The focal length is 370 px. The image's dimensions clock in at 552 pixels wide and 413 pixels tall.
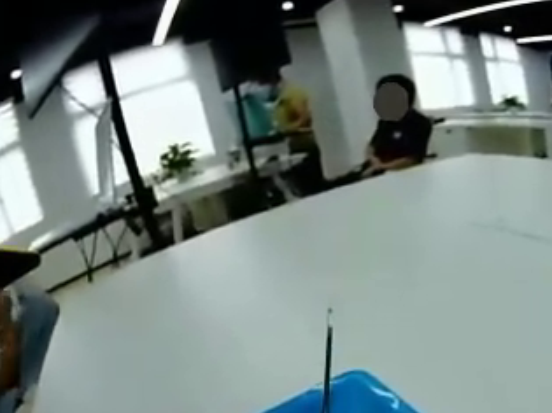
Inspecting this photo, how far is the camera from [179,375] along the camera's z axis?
27.4cm

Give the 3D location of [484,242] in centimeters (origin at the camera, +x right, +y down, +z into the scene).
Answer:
(24.1, 3.2, 38.2)

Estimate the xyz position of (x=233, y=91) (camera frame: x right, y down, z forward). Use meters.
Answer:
(-0.218, -0.588, 1.811)

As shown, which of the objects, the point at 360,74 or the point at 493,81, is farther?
the point at 493,81

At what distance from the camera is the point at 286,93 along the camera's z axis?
2.438m

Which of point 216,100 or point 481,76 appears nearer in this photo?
point 216,100

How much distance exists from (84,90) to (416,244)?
4348 millimetres

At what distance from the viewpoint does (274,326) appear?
317 millimetres

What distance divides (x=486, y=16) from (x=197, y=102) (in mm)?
4488

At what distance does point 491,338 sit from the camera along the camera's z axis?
216 mm

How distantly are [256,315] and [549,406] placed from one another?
0.874 ft

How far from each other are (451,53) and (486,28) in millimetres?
1056

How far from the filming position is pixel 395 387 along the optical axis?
19.9cm

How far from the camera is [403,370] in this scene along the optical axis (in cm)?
21.2

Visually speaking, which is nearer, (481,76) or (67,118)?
(67,118)

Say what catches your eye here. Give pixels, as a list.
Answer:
- tweezers [326, 384]

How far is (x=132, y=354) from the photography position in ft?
1.086

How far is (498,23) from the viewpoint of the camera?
4.784 m
